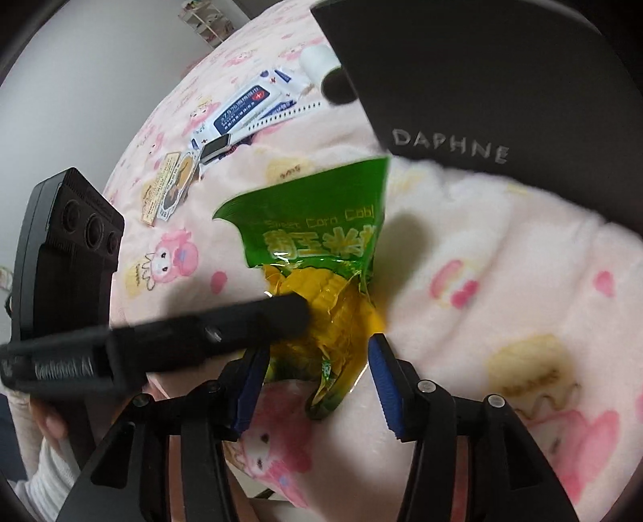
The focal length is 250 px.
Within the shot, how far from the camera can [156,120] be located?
0.51 meters

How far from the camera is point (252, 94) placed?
0.772ft

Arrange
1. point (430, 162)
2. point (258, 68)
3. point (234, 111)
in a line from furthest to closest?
1. point (258, 68)
2. point (234, 111)
3. point (430, 162)

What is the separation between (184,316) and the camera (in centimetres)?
7.7

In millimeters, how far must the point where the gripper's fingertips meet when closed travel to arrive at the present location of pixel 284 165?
127

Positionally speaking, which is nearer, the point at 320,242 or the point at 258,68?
the point at 320,242

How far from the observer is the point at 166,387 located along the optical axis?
0.548 feet

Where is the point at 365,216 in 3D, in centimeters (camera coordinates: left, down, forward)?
(-2.1, -2.5, 10.4)

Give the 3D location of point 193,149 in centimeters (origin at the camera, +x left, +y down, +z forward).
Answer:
(15.8, -16.0, 25.9)

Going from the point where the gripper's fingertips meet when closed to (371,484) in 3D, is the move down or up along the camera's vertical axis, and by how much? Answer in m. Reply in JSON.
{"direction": "down", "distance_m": 0.059}

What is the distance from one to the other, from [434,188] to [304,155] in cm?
9.9

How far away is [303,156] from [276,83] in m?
0.16

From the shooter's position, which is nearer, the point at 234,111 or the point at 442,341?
the point at 442,341

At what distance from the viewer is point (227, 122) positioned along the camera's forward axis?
24.1cm

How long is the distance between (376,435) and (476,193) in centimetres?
12.8

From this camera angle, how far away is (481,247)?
9.6cm

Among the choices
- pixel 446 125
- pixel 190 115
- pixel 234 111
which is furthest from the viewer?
pixel 190 115

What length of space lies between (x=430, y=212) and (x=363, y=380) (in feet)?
0.29

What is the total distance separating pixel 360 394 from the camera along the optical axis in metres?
0.10

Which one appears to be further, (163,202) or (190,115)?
(190,115)

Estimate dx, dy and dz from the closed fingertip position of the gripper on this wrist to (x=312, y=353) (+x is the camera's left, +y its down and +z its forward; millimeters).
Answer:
(3, 1, -16)

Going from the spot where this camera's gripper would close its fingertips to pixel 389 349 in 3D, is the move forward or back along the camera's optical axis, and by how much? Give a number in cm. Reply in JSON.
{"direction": "back", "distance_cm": 3.1}

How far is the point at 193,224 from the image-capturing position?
0.21 m

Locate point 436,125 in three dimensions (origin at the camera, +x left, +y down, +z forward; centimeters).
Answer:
(-6.4, -8.1, 10.6)

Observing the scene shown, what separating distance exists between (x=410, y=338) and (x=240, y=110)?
29.1 centimetres

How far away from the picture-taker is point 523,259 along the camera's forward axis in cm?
8.5

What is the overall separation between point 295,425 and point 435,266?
105 millimetres
